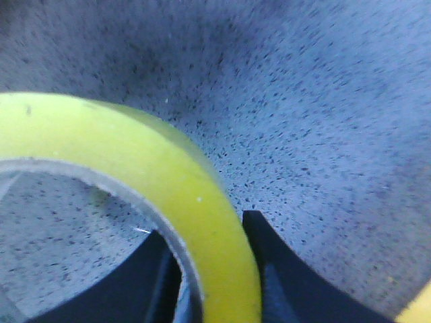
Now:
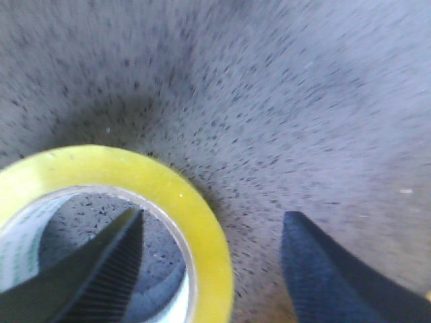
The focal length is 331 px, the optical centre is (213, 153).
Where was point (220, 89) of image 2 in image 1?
[260, 72]
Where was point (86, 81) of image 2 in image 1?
[151, 62]
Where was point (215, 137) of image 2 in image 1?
[254, 111]
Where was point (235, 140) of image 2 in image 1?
[271, 115]
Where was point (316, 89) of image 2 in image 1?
[343, 75]
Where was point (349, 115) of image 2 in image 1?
[372, 98]
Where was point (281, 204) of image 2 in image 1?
[310, 171]
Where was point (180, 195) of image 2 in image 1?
moved
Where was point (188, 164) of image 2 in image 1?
[230, 133]
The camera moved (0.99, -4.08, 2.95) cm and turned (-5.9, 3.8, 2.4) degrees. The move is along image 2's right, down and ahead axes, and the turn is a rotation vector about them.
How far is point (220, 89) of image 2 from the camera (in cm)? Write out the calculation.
In image 1: (260, 72)
Lens distortion: small
With the camera's turn undone = (260, 72) rotated by (5.9, -3.8, -2.4) degrees = (235, 34)
Parallax in y = 34 - 89 = -55 px
Pixels from centre = 34 - 153 = -119 px
Depth = (focal length × move down - pixels from centre × move ahead) / parallax = (331 × (-4.08) - (-119) × 2.95) / (-55) = (-1350.48 - (-351.05)) / (-55) = -999.43 / (-55) = 18.2 cm
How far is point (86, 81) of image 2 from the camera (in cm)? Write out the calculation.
In image 1: (151, 62)
Lens distortion: small
With the camera's turn undone = (151, 62) rotated by (5.9, -3.8, -2.4) degrees = (121, 26)
Parallax in y = 26 - 81 = -55 px
Pixels from centre = 26 - 153 = -127 px
Depth = (focal length × move down - pixels from centre × move ahead) / parallax = (331 × (-4.08) - (-127) × 2.95) / (-55) = (-1350.48 - (-374.65)) / (-55) = -975.83 / (-55) = 17.7 cm
